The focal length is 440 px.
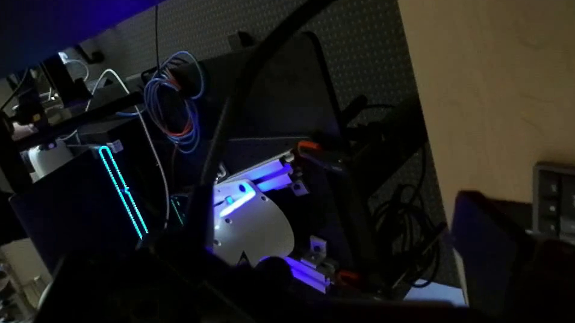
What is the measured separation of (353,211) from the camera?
740 millimetres

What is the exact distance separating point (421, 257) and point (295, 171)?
307 millimetres

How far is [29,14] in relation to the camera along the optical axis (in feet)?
0.60

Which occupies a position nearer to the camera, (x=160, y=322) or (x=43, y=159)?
(x=160, y=322)

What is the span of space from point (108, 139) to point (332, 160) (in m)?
0.57

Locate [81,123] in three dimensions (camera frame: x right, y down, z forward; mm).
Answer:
(-428, -80, 887)

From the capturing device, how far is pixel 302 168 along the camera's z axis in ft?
2.40

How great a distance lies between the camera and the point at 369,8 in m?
1.35

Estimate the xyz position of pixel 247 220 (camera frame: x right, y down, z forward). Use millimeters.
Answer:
(-68, 99, 738)

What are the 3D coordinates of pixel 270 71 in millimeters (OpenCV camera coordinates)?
(-29, -146, 711)

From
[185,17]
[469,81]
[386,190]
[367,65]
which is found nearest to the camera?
[469,81]

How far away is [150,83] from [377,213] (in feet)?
1.73

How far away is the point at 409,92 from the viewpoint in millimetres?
1399

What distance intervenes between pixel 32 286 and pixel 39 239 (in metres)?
1.65

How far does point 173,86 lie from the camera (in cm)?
86.6

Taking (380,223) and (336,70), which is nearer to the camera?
(380,223)

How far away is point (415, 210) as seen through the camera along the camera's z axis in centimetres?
88.7

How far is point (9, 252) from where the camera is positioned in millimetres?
2069

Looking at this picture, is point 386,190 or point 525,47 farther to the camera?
point 386,190

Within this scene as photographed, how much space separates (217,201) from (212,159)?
2.042 ft

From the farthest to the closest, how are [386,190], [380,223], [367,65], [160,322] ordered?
[367,65], [386,190], [380,223], [160,322]

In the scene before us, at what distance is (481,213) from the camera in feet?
0.48
